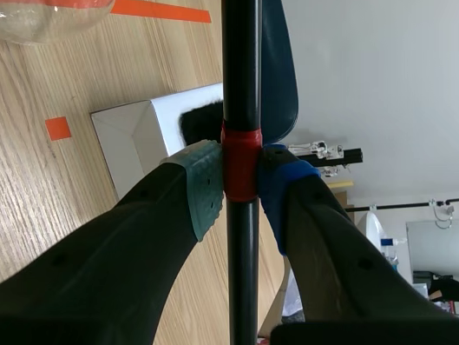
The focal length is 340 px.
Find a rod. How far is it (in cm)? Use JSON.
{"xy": [239, 44], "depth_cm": 10.8}
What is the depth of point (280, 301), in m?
1.918
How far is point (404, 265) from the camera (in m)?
2.434
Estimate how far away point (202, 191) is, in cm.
10.8
